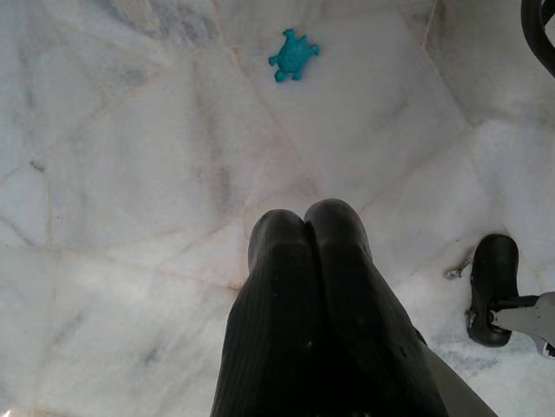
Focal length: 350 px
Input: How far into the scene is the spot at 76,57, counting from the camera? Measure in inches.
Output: The spot at 76,57 sits about 26.2 inches away.
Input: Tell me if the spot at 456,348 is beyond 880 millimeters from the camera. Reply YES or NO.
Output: NO.
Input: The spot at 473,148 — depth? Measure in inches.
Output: Close to 25.1 inches.
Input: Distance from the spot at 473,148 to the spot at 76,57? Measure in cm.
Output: 76.6 centimeters
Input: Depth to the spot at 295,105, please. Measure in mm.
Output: It's roughly 635 millimeters from the lens.
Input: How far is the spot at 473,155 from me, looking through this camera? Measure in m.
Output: Somewhere near 0.636 meters.
